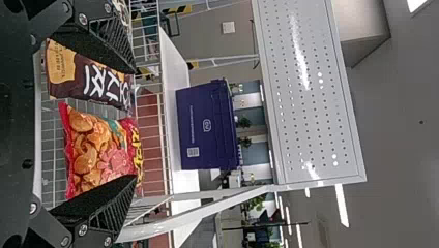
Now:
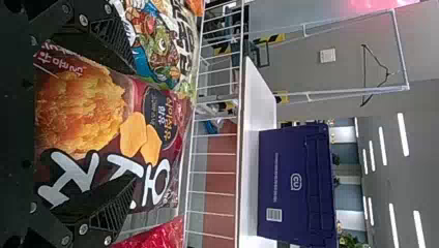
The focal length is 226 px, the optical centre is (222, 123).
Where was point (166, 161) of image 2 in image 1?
[127, 83]
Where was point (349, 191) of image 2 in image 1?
[258, 148]
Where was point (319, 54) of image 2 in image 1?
[221, 26]
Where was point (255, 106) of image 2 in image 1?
[170, 70]
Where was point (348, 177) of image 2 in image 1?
[257, 136]
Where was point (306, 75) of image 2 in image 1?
[213, 45]
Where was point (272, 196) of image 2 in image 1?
[190, 139]
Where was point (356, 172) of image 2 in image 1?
[263, 131]
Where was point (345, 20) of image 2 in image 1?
out of view
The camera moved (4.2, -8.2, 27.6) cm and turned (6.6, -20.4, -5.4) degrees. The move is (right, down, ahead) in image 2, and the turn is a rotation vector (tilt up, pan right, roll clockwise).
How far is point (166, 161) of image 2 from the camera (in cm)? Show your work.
In image 1: (127, 83)
Lens distortion: small
Without the rotation = (127, 83) rotated by (-6.6, 20.4, 5.4) degrees = (216, 107)
Shift in y = 107 - 161 = -54 px
Pixels from centre = 107 - 123 = -16 px
Depth = (focal length * move down - pixels from centre * move ahead) / shift = (226 * (-8.2) - (-16) * 27.6) / (-54) = (-1853.2 - (-441.6)) / (-54) = -1411.6 / (-54) = 26.1 cm
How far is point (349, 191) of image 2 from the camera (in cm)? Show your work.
In image 1: (258, 148)
Lens distortion: small
Without the rotation = (258, 148) rotated by (-6.6, 20.4, 5.4) degrees = (347, 188)
Shift in y = 188 - 191 = -3 px, too small to triangulate
Depth by eye: about 888.1 cm
